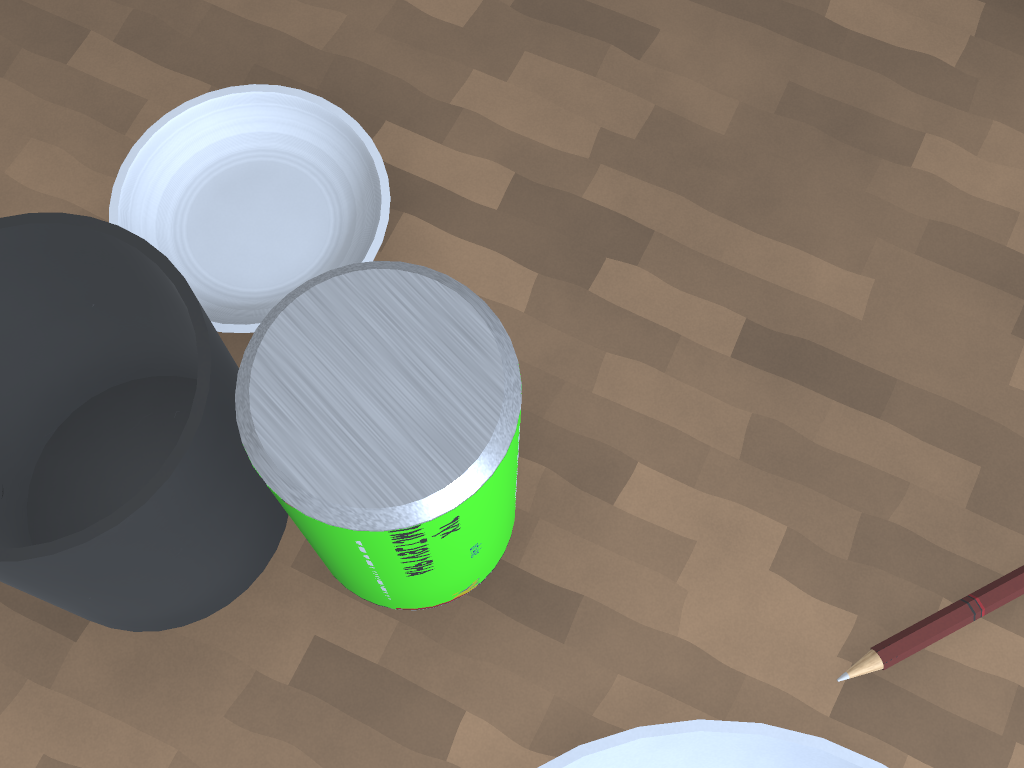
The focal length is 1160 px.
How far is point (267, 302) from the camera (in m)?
0.396
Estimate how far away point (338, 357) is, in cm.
26.5
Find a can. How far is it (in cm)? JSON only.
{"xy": [388, 428], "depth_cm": 25.9}
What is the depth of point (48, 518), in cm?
37.2
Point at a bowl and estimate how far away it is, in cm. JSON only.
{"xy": [254, 196], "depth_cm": 41.2}
